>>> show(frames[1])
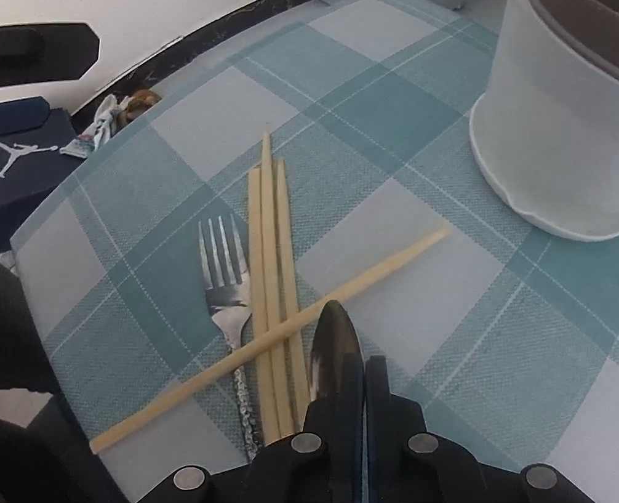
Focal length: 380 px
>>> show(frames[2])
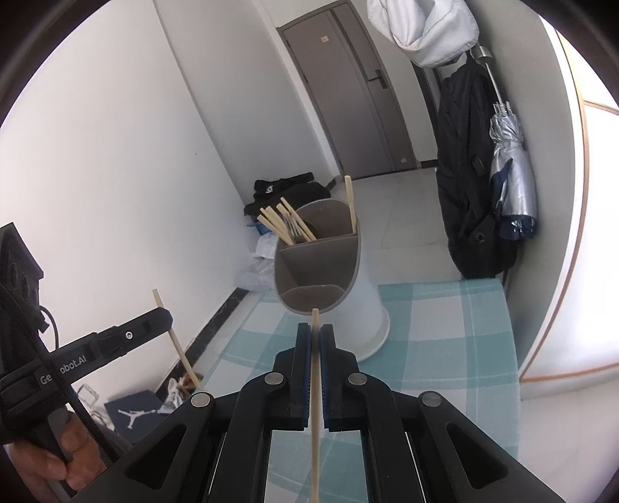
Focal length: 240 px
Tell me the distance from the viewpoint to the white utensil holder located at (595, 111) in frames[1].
0.098 m

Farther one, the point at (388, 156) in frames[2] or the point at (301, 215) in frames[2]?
the point at (388, 156) in frames[2]

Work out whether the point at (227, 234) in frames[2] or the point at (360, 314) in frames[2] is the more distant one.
the point at (227, 234) in frames[2]

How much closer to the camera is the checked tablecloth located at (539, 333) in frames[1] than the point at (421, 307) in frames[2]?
0.165 m

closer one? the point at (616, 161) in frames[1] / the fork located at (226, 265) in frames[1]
the point at (616, 161) in frames[1]

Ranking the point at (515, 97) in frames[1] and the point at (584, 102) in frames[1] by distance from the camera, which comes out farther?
the point at (515, 97) in frames[1]

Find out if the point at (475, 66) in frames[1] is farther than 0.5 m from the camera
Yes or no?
no

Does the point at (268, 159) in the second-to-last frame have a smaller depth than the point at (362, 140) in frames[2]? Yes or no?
yes

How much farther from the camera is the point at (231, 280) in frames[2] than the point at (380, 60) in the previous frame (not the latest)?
1.049 m

